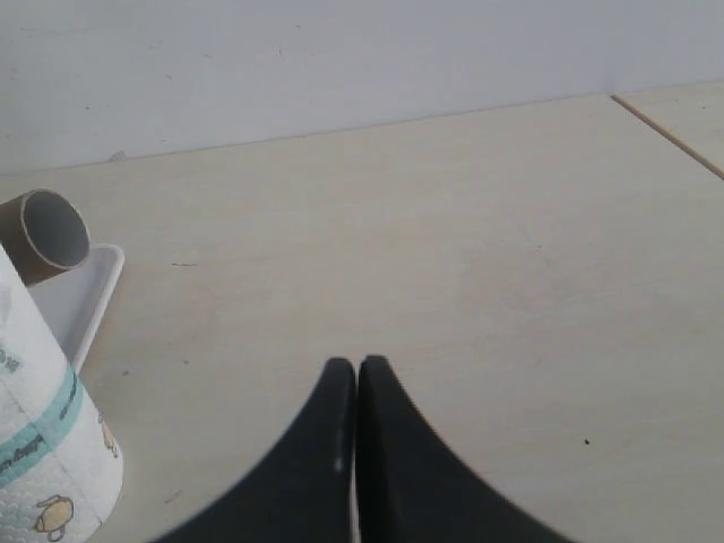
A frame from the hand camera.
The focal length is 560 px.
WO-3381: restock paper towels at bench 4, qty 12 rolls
Query: Which one is more distant from the lens: pixel <584, 275> or the roll at <46, 453>?
Result: pixel <584, 275>
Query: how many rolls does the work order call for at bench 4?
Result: The work order calls for 12 rolls.
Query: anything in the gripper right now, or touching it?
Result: no, nothing
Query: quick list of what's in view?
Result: dark gripper fingers, patterned white roll, grey-brown tube, white tray, pale table, white wall
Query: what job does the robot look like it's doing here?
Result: No clear task is under way; the gripper is just over a mostly empty table.
